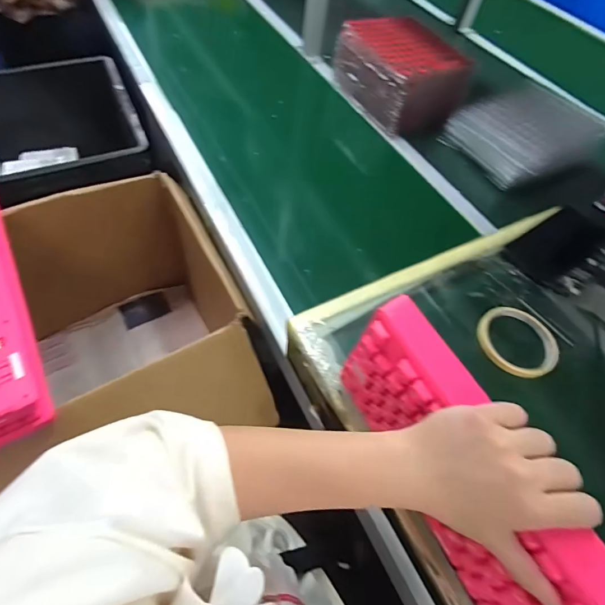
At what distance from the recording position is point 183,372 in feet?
1.73

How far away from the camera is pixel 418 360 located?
31.5 centimetres

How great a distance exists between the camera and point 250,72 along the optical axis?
144.0cm

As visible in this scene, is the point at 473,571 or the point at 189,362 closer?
the point at 473,571

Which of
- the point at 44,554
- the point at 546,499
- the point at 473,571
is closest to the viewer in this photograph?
the point at 44,554

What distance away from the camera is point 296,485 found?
303 mm

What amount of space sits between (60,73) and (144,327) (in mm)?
750

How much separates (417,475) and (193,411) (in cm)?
34.4

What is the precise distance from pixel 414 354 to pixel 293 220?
1.14 m

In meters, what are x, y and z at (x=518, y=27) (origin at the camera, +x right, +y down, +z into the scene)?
(0.867, -1.108, 1.548)

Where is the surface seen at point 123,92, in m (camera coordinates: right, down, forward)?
(-0.429, -0.500, 0.871)

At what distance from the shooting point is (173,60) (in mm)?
2208

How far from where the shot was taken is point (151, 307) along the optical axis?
979 mm

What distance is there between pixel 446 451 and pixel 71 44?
5.669 ft

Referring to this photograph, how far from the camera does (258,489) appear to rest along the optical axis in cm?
30.3

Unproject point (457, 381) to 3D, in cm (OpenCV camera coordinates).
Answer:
(11.5, 5.8, 30.2)

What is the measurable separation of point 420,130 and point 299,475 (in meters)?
0.80

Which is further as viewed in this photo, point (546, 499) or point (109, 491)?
point (546, 499)

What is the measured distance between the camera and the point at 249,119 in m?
1.61

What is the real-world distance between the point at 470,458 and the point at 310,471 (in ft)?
0.37

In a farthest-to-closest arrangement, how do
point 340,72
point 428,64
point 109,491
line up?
1. point 340,72
2. point 428,64
3. point 109,491

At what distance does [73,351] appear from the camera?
91.8 centimetres

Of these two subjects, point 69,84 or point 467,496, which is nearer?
point 467,496
